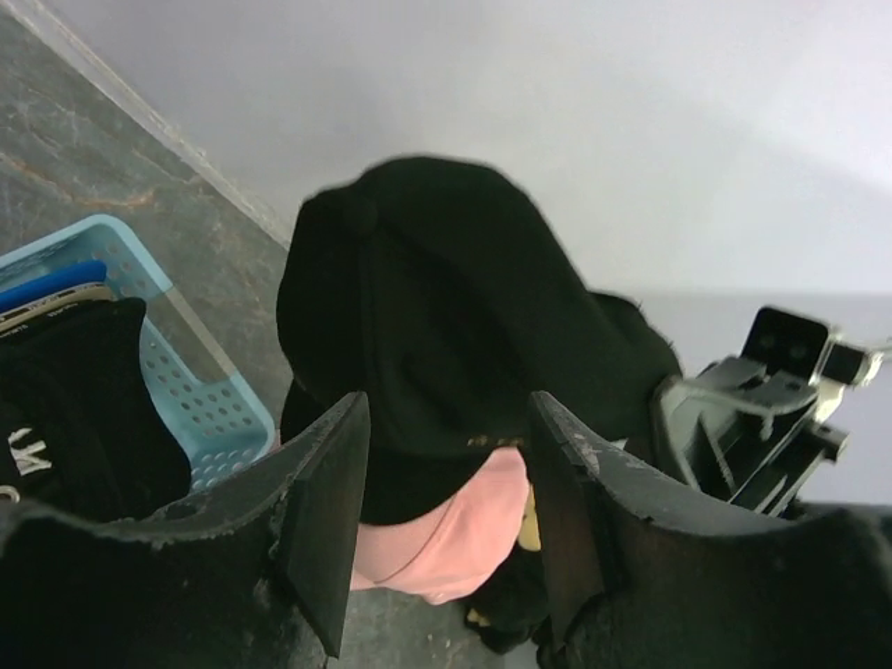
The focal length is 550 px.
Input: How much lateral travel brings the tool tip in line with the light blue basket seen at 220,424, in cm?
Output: left 19.1 centimeters
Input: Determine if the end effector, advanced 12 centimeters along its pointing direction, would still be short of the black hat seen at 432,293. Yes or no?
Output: no
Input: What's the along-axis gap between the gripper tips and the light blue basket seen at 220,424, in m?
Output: 0.150 meters
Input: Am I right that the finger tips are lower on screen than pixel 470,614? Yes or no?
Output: no
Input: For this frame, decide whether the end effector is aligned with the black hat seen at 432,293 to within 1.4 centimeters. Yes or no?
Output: no
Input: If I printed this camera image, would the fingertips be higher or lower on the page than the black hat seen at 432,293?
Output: lower
